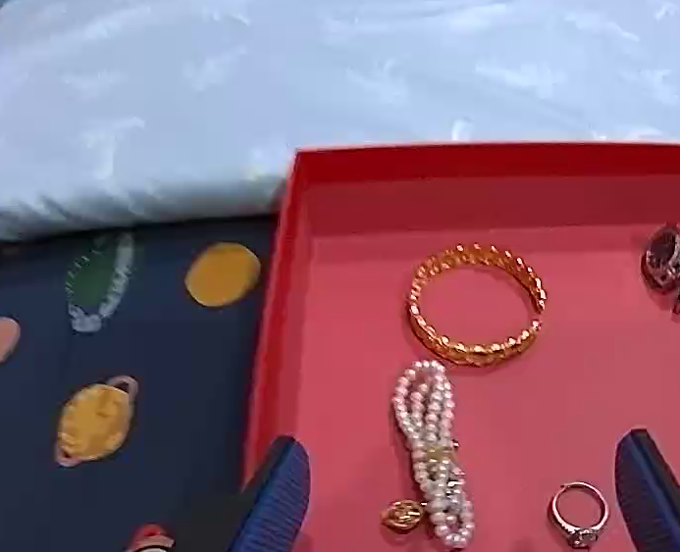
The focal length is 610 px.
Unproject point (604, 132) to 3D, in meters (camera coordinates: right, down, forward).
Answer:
(0.130, -0.073, 0.274)

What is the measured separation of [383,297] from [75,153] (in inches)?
7.11

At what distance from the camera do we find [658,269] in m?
0.239

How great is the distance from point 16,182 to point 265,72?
153 mm

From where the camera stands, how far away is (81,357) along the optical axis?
254 millimetres

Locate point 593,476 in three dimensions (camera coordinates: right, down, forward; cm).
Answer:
(8.5, 7.0, 18.7)

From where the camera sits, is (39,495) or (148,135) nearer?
(39,495)

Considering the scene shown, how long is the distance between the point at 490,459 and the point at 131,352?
155 mm

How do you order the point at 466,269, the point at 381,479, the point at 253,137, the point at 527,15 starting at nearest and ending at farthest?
the point at 381,479, the point at 466,269, the point at 253,137, the point at 527,15

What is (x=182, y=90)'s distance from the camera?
0.327 meters

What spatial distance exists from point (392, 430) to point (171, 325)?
0.111 metres

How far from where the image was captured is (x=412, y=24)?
366 millimetres

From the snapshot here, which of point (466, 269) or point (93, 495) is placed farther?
point (466, 269)

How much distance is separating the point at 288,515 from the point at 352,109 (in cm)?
23.1

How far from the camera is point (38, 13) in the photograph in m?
0.465

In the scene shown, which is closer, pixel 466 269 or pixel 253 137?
pixel 466 269

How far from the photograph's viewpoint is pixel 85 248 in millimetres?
302

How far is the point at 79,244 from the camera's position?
0.305 metres

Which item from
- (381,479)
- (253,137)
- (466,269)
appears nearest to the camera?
(381,479)

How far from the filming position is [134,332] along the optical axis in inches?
10.22

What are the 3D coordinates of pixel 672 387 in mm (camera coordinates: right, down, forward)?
(128, 44, 207)

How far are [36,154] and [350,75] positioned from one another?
0.181 m

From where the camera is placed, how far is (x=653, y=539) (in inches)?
3.28
